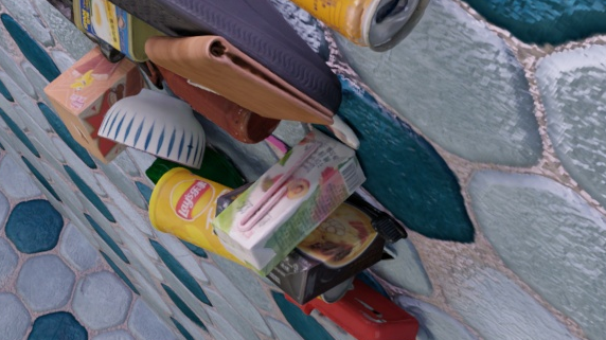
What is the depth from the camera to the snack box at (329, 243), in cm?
85.6
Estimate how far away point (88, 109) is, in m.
1.121
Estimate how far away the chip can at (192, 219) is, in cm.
96.6
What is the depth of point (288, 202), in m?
0.766
